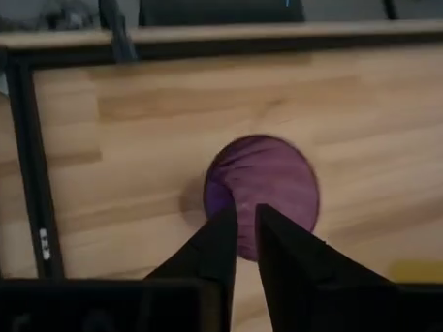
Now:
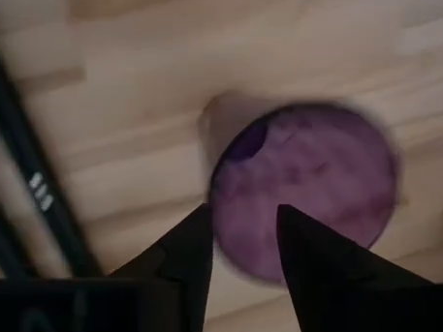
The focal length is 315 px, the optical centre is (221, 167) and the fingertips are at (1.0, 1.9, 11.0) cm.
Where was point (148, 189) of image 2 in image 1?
[134, 252]
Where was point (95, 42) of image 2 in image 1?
[114, 136]
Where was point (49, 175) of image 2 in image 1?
[54, 233]
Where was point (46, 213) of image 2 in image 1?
[45, 262]
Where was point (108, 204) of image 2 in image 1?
[97, 265]
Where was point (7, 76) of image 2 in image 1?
[44, 153]
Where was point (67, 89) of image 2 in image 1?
[85, 165]
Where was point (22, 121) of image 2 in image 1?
[47, 184]
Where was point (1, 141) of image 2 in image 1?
[25, 199]
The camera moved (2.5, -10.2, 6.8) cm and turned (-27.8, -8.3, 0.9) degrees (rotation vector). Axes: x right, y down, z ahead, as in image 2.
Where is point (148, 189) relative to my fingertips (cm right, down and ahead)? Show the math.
Match in image 1: (134, 252)
Lens distortion: small
Without the rotation = (134, 252) rotated by (27.8, 8.3, -0.9) degrees = (183, 97)
Parallax in y = 97 - 189 = -92 px
Pixels from centre = 97 - 167 = -70 px
Depth = (focal length * move down - pixels from centre * move ahead) / parallax = (315 * (-10.2) - (-70) * 6.8) / (-92) = (-3213 - (-476)) / (-92) = -2737 / (-92) = 29.8 cm
Right of the camera = (x - centre x) * depth / focal length = (148 - 221) * 29.8 / 315 = -6.9 cm
Down from the camera = (y - centre y) * depth / focal length = (189 - 167) * 29.8 / 315 = 2.1 cm
From the fingertips = (right, down, depth) - fingertips = (-6.9, 2.1, 29.8) - (1.0, 1.9, 11.0) = (-7.9, 0.2, 18.8) cm
Would the fingertips close on that exact spot? no
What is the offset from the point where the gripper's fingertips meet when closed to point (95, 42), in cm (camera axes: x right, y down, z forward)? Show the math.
Match in image 1: (114, 136)
Lens distortion: small
Without the rotation = (114, 136) rotated by (27.8, 8.3, -0.9) degrees = (147, -34)
Parallax in y = -34 - 42 = -76 px
Pixels from centre = -34 - 167 = -201 px
Depth = (focal length * move down - pixels from centre * move ahead) / parallax = (315 * (-10.2) - (-201) * 6.8) / (-76) = (-3213 - (-1366.8)) / (-76) = -1846.2 / (-76) = 24.3 cm
Right of the camera = (x - centre x) * depth / focal length = (95 - 221) * 24.3 / 315 = -9.7 cm
Down from the camera = (y - centre y) * depth / focal length = (42 - 167) * 24.3 / 315 = -9.6 cm
From the fingertips = (right, down, depth) - fingertips = (-9.7, -9.6, 24.3) - (1.0, 1.9, 11.0) = (-10.7, -11.5, 13.3) cm
Would the fingertips close on that exact spot? no
